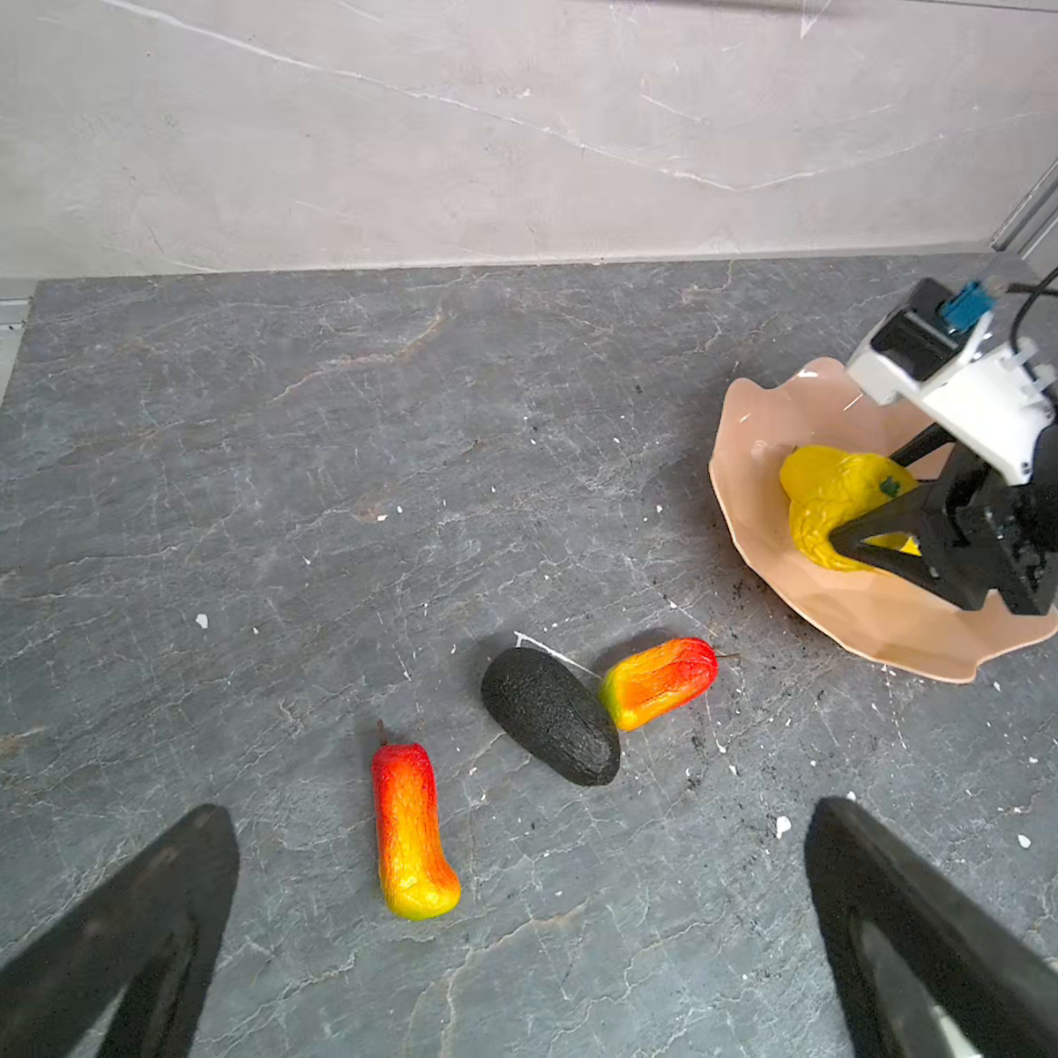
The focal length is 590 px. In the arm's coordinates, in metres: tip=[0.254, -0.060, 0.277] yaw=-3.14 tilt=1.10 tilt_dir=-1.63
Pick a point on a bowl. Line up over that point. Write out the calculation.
Bowl: at (880, 614)
Going straight down, the gripper lands at: (462, 936)
Offset right in the picture ≈ 0.289 m
Offset up in the picture ≈ 0.176 m
Picture right, in the arm's axes = (cos(yaw), sin(yaw)) = (cos(-3.14), sin(-3.14)) = (-1.000, -0.002)
Picture up, in the arm's axes = (-sin(yaw), cos(yaw)) = (0.002, -1.000)
Move = offset right * picture right + offset up * picture up = 0.289 * (-1.000, -0.002) + 0.176 * (0.002, -1.000) = (-0.289, -0.177) m
Goal = tip + move = (0.254, -0.060) + (-0.289, -0.177) = (-0.035, -0.237) m
Length of the move = sqrt((-0.289)^2 + (-0.177)^2) = 0.339 m
Lined up already (within 0.02 m)? 0.339 >= 0.02, so no
